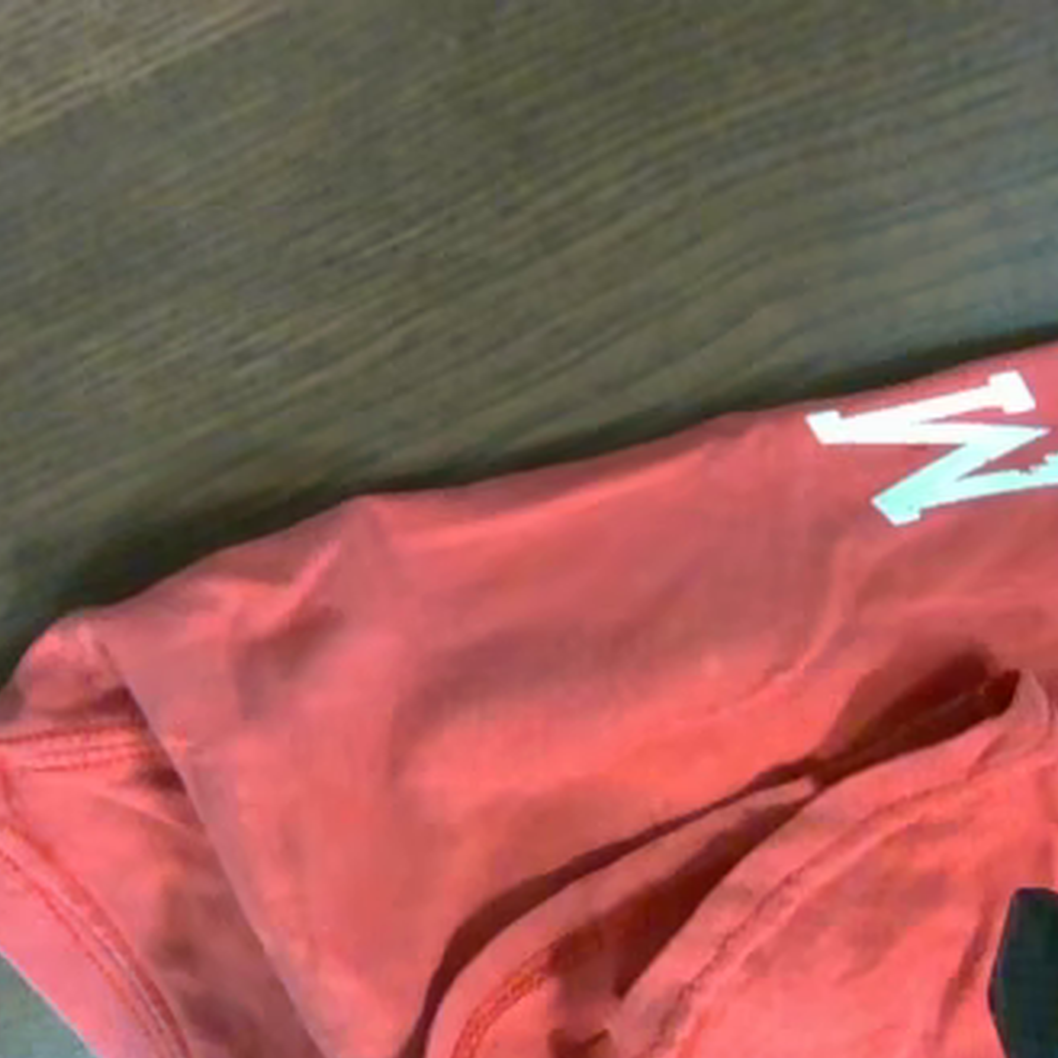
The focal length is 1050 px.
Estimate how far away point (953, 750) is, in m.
0.20
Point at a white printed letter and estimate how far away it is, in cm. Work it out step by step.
Position in the image: (963, 438)
Edge pixels: (945, 398), (963, 499)
Apparent span = √((963 - 945)² + (499 - 398)²) = 103 px
Real span ≈ 2.0 cm
Depth = focal length · real span / apparent span = 1050 · 2.0 / 103 = 20.4 cm
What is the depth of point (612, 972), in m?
0.21
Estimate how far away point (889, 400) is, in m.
0.20
